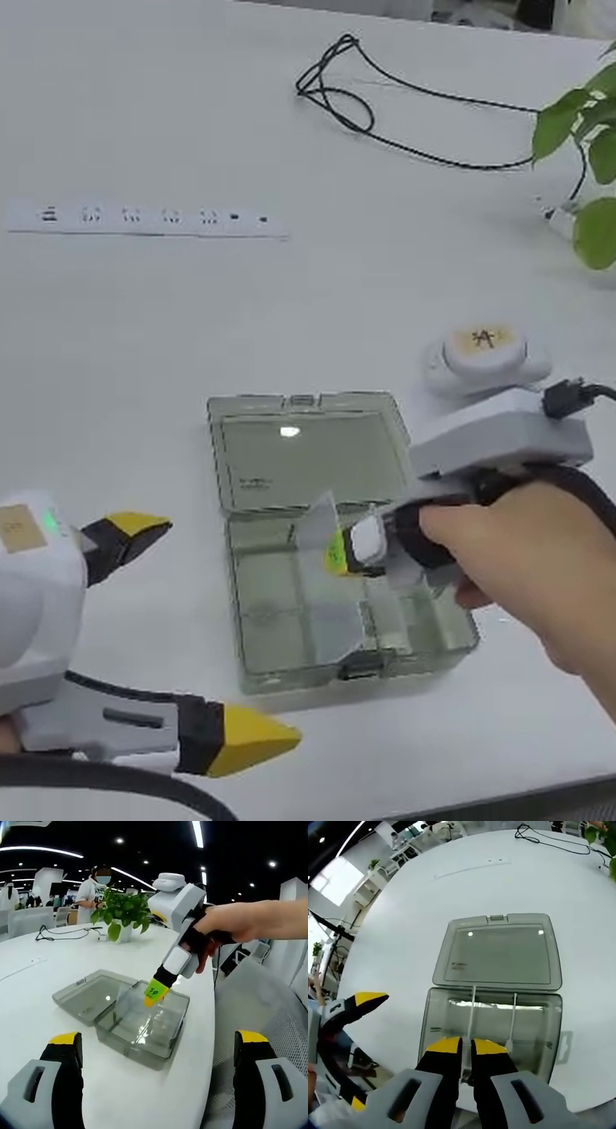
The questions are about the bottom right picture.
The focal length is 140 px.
- the spot at pixel (465,1012) or the spot at pixel (381,1076) farther away: The spot at pixel (381,1076).
- the spot at pixel (492,910) or the spot at pixel (465,871) farther away: The spot at pixel (465,871).
- the spot at pixel (497,1053) or the spot at pixel (423,935) farther away: The spot at pixel (423,935).
- distance camera to the spot at pixel (378,1038): 25 cm.
- dist the spot at pixel (465,871) to the spot at pixel (423,935): 25 cm.
